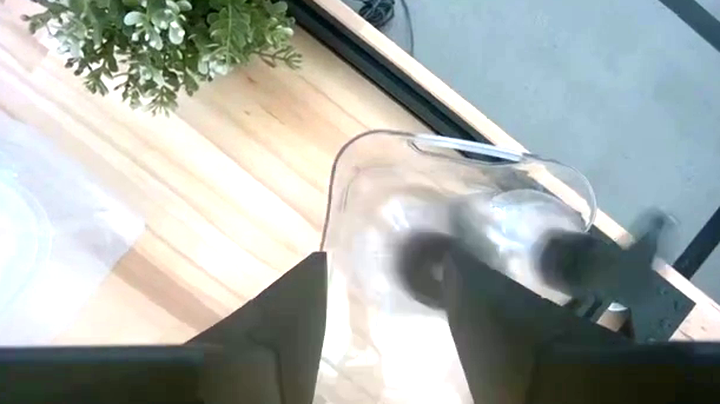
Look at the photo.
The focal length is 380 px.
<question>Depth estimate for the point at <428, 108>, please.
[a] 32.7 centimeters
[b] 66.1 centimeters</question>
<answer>[a] 32.7 centimeters</answer>
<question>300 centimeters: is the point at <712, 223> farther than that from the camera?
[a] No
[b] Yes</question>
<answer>[a] No</answer>
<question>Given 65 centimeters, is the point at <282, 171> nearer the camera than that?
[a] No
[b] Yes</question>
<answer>[b] Yes</answer>
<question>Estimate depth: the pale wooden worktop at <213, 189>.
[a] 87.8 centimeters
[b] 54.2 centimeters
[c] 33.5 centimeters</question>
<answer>[c] 33.5 centimeters</answer>
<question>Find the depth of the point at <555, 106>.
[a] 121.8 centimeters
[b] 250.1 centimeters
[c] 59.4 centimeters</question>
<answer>[a] 121.8 centimeters</answer>
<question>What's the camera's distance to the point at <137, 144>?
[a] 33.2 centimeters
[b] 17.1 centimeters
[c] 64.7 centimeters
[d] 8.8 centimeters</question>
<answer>[a] 33.2 centimeters</answer>
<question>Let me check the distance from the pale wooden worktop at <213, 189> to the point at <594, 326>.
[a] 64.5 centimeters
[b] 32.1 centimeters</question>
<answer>[b] 32.1 centimeters</answer>
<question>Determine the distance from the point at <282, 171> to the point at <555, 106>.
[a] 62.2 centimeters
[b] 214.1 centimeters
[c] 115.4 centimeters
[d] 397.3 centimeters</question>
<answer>[c] 115.4 centimeters</answer>
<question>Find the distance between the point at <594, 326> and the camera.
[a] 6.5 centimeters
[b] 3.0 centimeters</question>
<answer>[a] 6.5 centimeters</answer>
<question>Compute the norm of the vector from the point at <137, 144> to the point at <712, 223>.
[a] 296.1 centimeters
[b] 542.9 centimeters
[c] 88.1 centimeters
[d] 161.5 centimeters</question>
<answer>[d] 161.5 centimeters</answer>
